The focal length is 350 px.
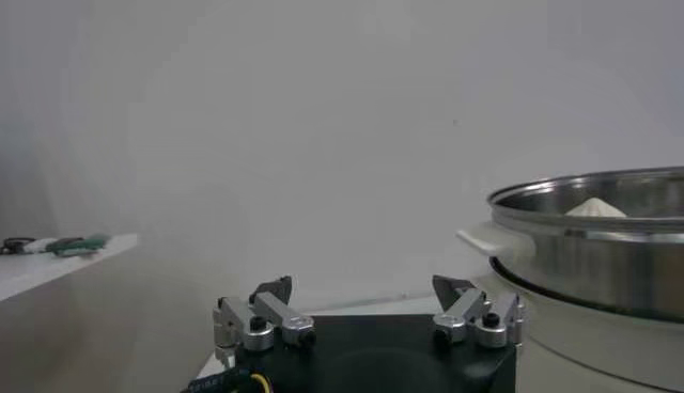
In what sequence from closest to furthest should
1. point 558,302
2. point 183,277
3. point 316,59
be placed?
point 558,302
point 316,59
point 183,277

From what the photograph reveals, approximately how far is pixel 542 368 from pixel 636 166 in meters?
0.533

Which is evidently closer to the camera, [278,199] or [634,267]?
[634,267]

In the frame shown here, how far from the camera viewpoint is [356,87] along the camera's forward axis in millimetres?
631

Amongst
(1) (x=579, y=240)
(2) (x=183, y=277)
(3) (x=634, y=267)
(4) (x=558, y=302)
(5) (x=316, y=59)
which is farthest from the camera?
(2) (x=183, y=277)

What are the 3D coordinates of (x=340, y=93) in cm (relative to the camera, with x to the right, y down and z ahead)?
(-0.9, -19.2, 63.3)

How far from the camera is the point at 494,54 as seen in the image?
0.621 meters

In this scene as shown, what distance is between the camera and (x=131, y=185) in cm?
66.2

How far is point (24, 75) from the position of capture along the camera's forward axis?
24.93 inches

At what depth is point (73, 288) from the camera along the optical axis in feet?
2.280

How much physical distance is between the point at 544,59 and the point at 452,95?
0.174 metres

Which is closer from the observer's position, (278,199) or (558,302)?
(558,302)

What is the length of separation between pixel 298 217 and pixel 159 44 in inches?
15.65

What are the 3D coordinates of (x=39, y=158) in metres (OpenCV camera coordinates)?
(-0.579, -0.078, 0.656)

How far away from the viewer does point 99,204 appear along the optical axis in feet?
2.192

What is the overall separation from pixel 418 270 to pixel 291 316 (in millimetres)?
547

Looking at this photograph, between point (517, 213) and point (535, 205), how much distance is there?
7.30 inches

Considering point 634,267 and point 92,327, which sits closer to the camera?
point 634,267

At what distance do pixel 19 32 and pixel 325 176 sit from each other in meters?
0.601

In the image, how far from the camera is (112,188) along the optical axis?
66.3 centimetres

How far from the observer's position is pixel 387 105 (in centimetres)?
63.6

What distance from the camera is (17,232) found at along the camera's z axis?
677 millimetres

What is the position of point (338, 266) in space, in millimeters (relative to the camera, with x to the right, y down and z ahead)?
(-14, 130, 686)
